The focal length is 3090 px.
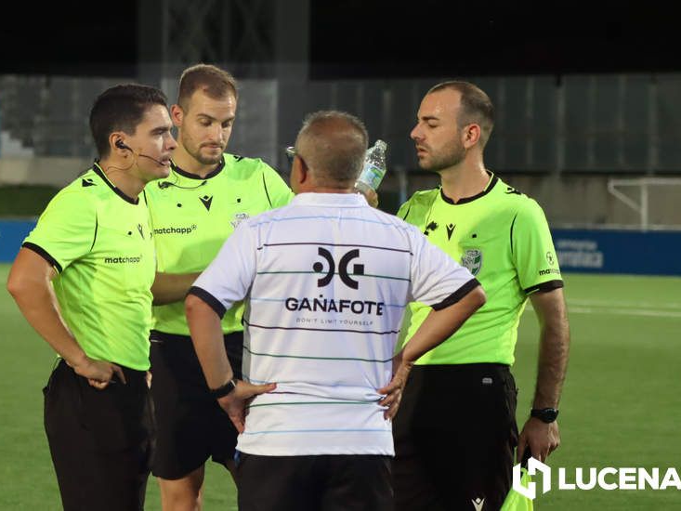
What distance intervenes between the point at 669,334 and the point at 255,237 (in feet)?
94.3

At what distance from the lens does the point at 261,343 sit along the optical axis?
950 centimetres

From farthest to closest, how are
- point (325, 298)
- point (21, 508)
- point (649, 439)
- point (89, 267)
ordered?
point (649, 439) → point (21, 508) → point (89, 267) → point (325, 298)

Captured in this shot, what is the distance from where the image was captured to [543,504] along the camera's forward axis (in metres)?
17.8

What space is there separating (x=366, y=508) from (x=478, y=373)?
2509 mm

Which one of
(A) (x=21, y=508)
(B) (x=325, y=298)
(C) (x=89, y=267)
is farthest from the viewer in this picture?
(A) (x=21, y=508)

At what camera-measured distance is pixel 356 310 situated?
9398mm

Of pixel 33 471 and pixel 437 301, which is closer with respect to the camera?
pixel 437 301

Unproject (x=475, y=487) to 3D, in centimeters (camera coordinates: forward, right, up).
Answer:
(1209, 53, -91)

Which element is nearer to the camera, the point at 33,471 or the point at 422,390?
the point at 422,390

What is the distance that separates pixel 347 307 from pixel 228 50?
233 ft

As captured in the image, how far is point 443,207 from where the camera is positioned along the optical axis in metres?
12.3

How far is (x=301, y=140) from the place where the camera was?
948 centimetres

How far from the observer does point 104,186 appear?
1139 cm

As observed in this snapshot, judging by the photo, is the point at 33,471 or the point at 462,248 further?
the point at 33,471

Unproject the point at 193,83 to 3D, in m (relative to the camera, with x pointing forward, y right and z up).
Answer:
(13.32, -0.63, 0.74)

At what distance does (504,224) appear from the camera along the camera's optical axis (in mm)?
12077

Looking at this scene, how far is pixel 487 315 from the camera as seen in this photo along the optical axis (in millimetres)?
12070

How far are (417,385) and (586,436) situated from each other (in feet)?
34.1

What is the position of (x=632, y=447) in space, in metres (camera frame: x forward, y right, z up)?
(21.51, 2.03, -1.34)

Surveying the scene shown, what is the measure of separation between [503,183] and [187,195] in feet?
5.29

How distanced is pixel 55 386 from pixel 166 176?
934mm

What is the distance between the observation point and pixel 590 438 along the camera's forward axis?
2225 cm
